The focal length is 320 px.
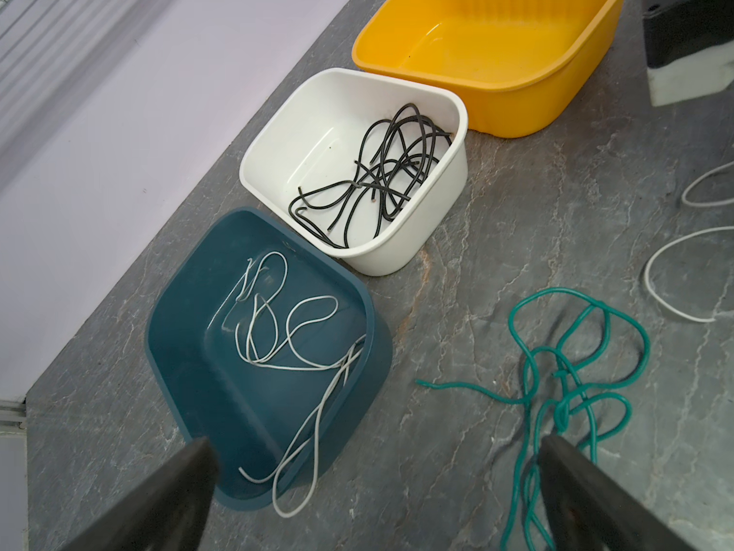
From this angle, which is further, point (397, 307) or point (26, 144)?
point (26, 144)

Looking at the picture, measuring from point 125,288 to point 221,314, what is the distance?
0.838ft

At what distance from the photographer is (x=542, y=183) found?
0.889 feet

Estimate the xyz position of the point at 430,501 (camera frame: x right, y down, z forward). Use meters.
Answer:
(0.042, 0.140, 0.216)

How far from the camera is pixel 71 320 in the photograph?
1.797ft

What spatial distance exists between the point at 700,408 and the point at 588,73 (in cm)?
25.1

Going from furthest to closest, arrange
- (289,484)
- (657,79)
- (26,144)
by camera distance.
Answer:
(26,144) > (289,484) > (657,79)

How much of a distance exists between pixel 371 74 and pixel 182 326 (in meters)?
0.316

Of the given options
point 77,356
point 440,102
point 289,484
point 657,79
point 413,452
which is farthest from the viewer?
point 77,356

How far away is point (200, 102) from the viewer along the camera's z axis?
1.754 feet

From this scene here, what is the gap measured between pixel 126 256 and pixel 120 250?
0.55 inches

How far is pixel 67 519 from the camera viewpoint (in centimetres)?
36.6

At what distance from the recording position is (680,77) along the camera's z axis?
145 mm

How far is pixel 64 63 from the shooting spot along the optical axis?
1.398ft

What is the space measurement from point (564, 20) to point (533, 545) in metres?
0.418

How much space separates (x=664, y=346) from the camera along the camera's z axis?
0.636 feet

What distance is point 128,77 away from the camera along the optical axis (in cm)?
46.9

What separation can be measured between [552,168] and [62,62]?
0.599 metres

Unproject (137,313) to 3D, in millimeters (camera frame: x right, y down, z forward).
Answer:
(-328, 51, 471)

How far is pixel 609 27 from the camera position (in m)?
0.255

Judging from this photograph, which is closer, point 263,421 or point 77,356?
point 263,421

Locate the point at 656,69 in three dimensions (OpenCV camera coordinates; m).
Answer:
(0.132, -0.088, 0.147)

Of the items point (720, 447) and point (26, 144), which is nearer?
point (720, 447)
